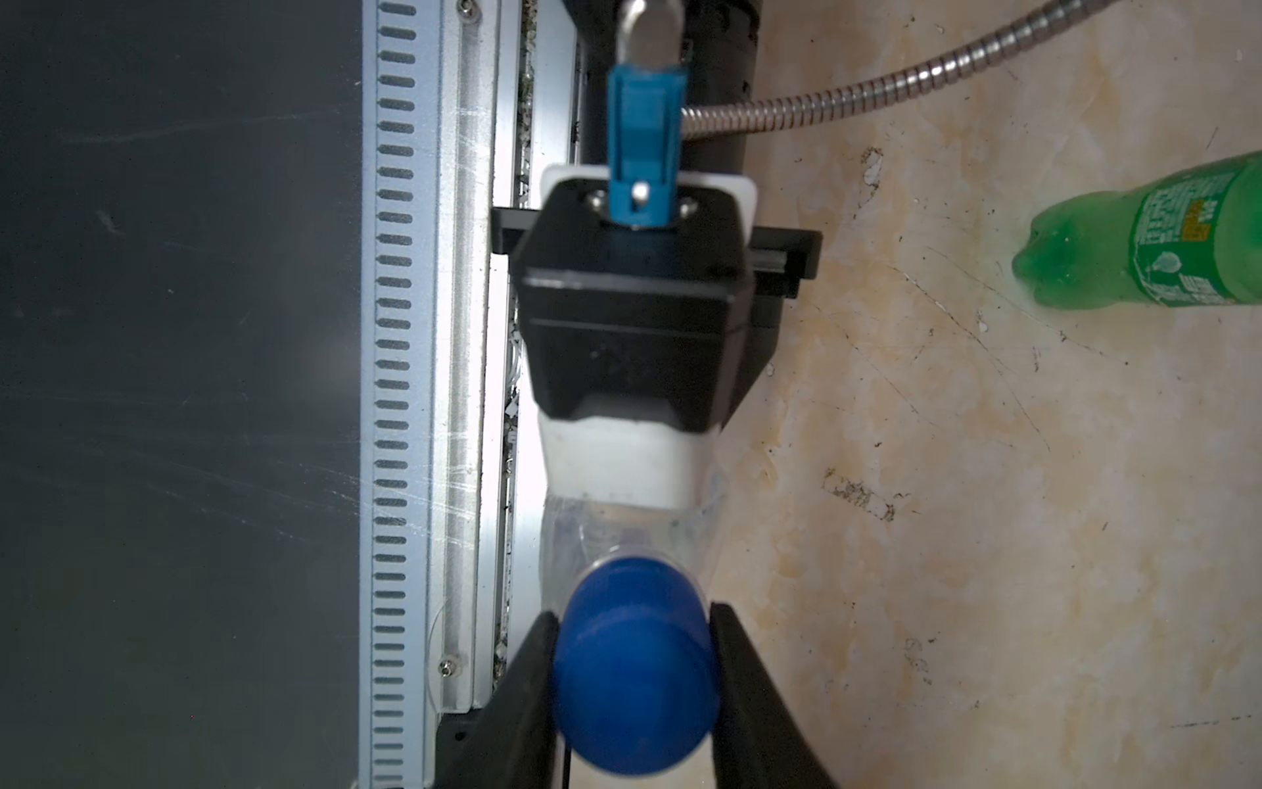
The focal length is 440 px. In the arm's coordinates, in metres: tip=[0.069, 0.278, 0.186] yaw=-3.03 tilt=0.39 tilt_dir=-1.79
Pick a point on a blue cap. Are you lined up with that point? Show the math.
Blue cap: at (635, 676)
Where the gripper would land: (638, 640)
Error right in the image ~ -0.003 m
Error up in the image ~ 0.007 m, after correcting for the viewing angle (in raw pixels, the point is below the landing spot)
Image right, in the arm's axes = (cos(yaw), sin(yaw)) = (cos(-3.03), sin(-3.03)) = (-0.994, -0.111)
Image up, in the arm's axes = (-sin(yaw), cos(yaw)) = (0.111, -0.994)
Move = error right * image right + error up * image up = -0.003 * (-0.994, -0.111) + 0.007 * (0.111, -0.994) = (0.004, -0.007) m
Goal = tip + move = (0.069, 0.278) + (0.004, -0.007) = (0.073, 0.271) m
Distance to move = sqrt(0.004**2 + (-0.007)**2) = 0.008 m
Lined up (within 0.02 m)? 0.008 < 0.02, so yes
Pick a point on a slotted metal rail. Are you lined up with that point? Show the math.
Slotted metal rail: at (396, 409)
Where the gripper would land: (638, 640)
Error right in the image ~ -0.118 m
Error up in the image ~ 0.021 m
Image right, in the arm's axes = (cos(yaw), sin(yaw)) = (cos(-3.03), sin(-3.03)) = (-0.994, -0.111)
Image up, in the arm's axes = (-sin(yaw), cos(yaw)) = (0.111, -0.994)
Move = error right * image right + error up * image up = -0.118 * (-0.994, -0.111) + 0.021 * (0.111, -0.994) = (0.120, -0.008) m
Goal = tip + move = (0.069, 0.278) + (0.120, -0.008) = (0.189, 0.270) m
Distance to move = sqrt(0.120**2 + (-0.008)**2) = 0.120 m
Lined up (within 0.02 m)? 0.120 >= 0.02, so no
